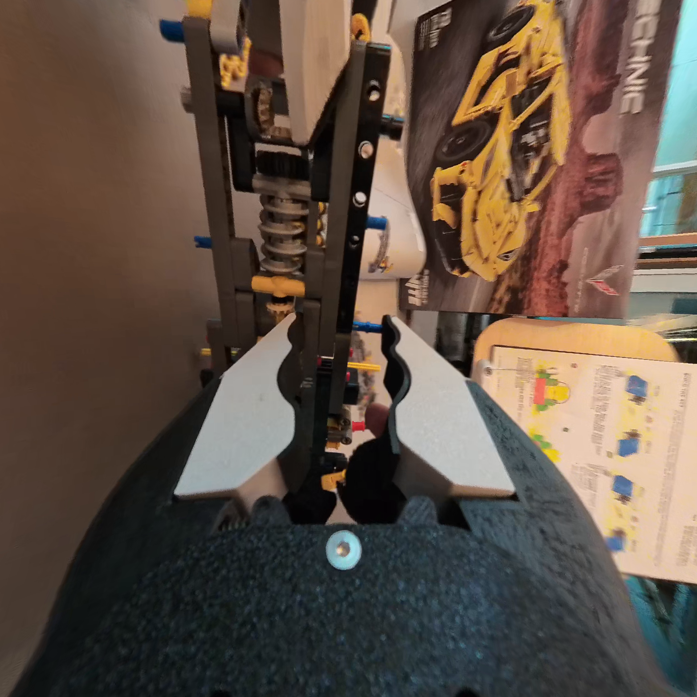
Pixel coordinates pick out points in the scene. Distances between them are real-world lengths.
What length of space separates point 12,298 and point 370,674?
18.0 cm

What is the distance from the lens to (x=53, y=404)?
138 millimetres

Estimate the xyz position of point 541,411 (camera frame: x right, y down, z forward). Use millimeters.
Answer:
(262, 85, 396)

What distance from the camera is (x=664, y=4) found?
10.76 inches

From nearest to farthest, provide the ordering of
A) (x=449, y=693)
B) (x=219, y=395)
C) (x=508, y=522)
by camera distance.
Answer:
(x=449, y=693)
(x=508, y=522)
(x=219, y=395)

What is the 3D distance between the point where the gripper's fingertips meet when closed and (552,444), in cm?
39.6

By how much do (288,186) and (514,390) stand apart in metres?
0.399

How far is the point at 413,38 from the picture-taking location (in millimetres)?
388

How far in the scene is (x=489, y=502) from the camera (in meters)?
0.061

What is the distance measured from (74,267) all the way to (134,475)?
129 millimetres

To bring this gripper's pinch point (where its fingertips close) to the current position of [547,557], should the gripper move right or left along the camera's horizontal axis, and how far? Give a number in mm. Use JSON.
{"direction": "right", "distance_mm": 36}

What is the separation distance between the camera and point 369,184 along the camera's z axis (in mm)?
109

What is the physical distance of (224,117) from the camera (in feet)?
0.352

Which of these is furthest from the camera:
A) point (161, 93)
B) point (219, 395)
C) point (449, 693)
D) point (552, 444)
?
point (552, 444)

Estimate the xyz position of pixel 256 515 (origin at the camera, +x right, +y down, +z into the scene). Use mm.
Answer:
(-18, 33, 58)

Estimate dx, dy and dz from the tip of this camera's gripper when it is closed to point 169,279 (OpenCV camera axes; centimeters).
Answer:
(-10.6, -2.6, 2.3)

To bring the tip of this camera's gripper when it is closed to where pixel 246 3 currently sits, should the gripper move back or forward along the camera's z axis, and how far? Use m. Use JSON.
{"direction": "back", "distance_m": 0.060}

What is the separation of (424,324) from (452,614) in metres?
0.543

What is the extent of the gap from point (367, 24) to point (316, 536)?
0.526 ft

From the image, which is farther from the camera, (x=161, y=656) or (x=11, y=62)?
(x=11, y=62)

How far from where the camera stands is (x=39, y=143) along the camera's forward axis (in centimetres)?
12.5

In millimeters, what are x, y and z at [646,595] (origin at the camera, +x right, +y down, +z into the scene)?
(3207, 2660, 3149)

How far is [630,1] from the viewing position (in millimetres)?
283

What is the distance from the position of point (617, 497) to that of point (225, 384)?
0.525 metres

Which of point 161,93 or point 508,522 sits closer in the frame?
point 508,522

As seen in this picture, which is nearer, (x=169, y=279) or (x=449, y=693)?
(x=449, y=693)

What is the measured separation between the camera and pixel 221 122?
10.5cm
